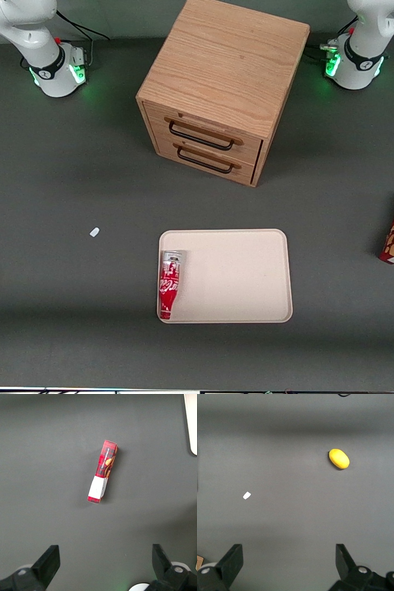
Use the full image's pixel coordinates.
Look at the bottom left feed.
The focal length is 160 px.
Question: What side-to-side motion aligns the claw with the red cookie box located at x=101, y=472?
Answer: 3.3cm to the left

Question: how far ahead of the gripper tips is the red cookie box located at x=101, y=472 along its axis
Answer: around 37.0cm

